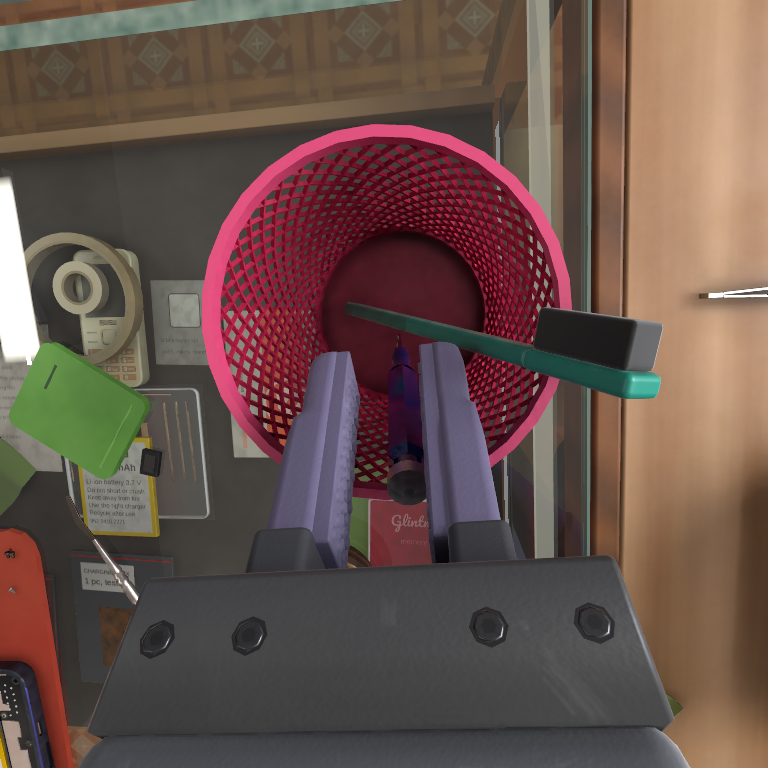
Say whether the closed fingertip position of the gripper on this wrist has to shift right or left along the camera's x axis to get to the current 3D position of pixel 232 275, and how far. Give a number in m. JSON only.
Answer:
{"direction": "left", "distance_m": 0.042}

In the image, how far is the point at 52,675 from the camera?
0.845 ft

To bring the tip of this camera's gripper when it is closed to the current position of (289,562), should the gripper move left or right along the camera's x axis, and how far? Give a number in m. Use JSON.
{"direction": "left", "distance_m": 0.017}

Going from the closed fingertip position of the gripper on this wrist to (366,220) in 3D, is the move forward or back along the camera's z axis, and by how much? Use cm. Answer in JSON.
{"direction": "forward", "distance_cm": 5.2}

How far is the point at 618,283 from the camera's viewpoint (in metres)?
0.203

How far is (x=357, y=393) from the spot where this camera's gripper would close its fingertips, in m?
0.011

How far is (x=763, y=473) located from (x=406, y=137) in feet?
0.699

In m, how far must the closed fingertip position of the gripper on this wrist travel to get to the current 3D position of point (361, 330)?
0.087

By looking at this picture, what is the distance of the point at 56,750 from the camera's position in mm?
265

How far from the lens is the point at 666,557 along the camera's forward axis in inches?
8.67

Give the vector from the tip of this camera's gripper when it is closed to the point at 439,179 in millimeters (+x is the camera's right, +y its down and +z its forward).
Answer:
(14, -53, 3)

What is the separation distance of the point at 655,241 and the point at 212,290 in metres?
0.179

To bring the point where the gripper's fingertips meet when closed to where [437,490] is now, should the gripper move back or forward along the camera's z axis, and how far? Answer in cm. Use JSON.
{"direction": "back", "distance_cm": 4.1}

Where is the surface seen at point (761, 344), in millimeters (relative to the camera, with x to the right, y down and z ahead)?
(159, -17, 202)

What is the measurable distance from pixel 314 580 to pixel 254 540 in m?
0.020

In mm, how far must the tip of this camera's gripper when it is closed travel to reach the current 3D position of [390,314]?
45

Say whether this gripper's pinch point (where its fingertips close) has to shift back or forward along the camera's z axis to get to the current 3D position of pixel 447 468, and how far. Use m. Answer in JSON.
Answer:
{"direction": "back", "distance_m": 0.038}

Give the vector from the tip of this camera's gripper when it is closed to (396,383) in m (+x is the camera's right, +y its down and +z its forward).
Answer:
(0.003, 0.003, 0.025)

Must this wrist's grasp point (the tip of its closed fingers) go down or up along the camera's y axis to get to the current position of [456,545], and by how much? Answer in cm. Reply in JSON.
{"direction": "down", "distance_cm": 3.0}

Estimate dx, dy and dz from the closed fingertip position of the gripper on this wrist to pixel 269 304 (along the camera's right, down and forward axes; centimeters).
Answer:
(-3.9, -2.2, 2.7)
